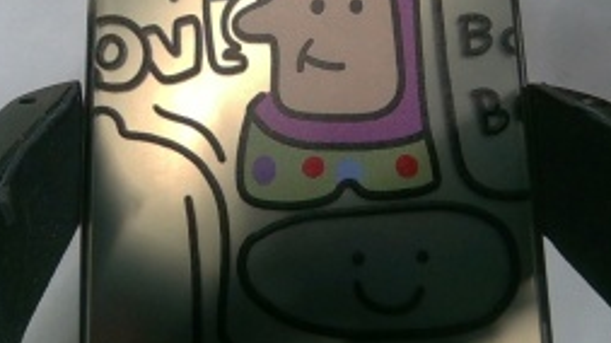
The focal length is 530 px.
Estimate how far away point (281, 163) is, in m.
0.09
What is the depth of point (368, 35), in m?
0.09
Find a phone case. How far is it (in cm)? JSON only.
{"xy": [312, 242], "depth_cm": 8.5}
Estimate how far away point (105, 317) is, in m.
0.08
